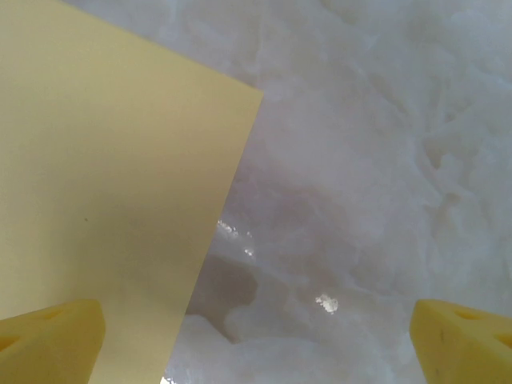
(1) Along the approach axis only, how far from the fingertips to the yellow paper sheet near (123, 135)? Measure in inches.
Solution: 1.3 inches
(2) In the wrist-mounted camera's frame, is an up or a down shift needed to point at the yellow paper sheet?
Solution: up
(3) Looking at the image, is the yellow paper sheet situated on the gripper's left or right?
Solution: left
